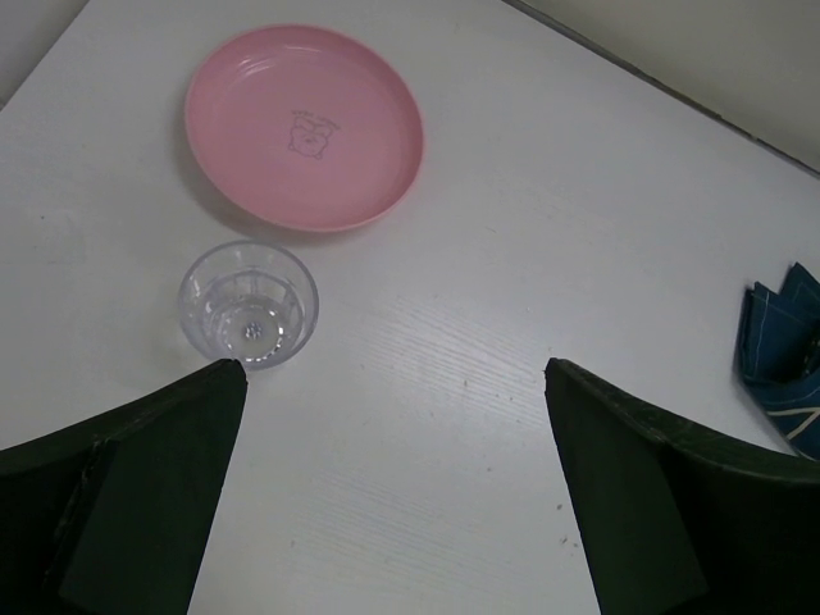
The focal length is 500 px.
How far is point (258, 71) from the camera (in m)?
0.44
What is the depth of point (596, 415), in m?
0.11
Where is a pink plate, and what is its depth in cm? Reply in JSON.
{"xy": [303, 124], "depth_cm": 44.2}
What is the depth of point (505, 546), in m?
0.40
